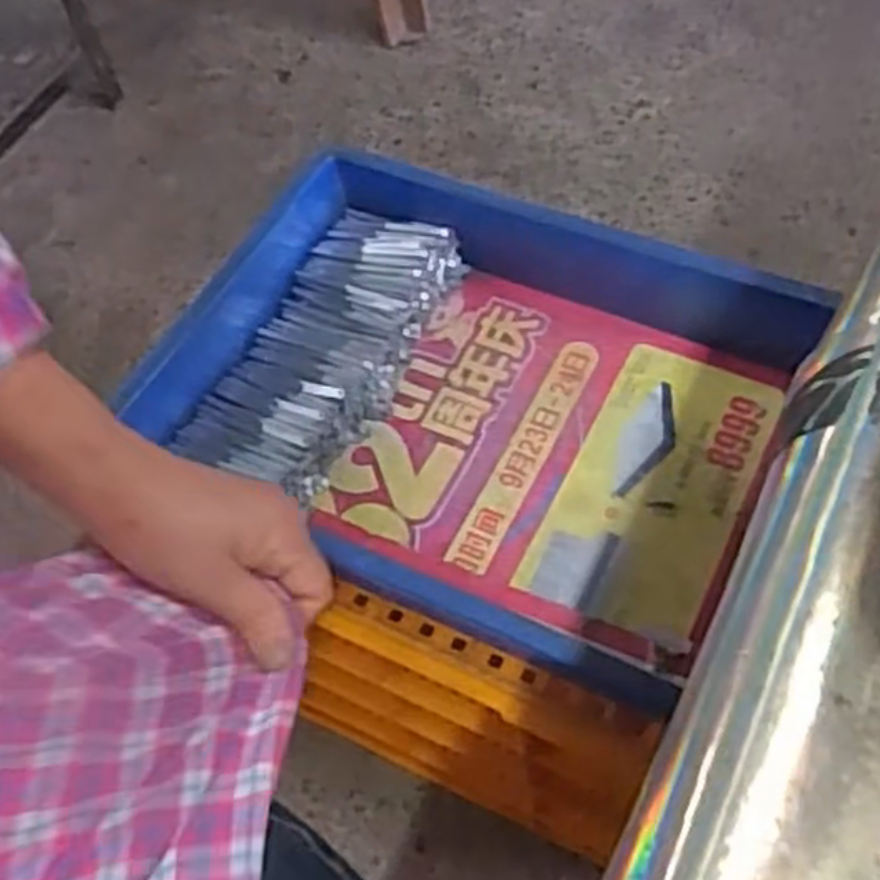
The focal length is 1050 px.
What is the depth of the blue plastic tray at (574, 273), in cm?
67.3
